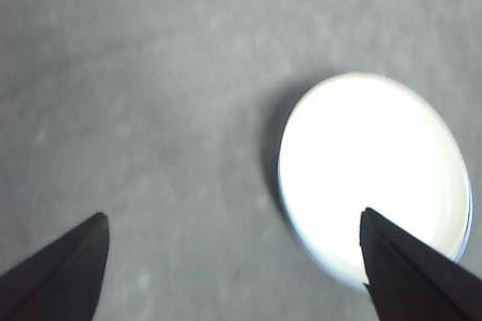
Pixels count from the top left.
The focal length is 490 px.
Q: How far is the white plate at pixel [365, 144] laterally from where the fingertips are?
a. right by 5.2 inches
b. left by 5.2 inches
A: a
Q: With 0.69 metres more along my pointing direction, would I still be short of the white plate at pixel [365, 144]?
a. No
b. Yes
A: a
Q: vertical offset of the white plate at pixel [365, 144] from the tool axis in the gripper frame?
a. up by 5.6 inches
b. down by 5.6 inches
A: b
